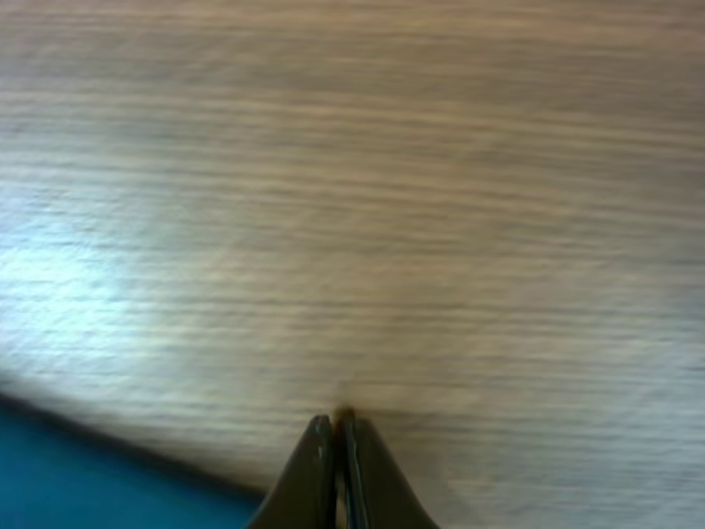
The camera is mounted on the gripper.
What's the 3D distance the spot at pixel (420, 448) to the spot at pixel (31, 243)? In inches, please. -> 3.8in
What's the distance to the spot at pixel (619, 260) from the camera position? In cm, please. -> 9.7cm
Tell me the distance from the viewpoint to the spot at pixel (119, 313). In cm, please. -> 10.4cm
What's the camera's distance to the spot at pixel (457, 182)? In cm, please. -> 10.0cm
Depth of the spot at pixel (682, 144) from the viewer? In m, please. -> 0.097m
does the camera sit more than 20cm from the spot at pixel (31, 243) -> no
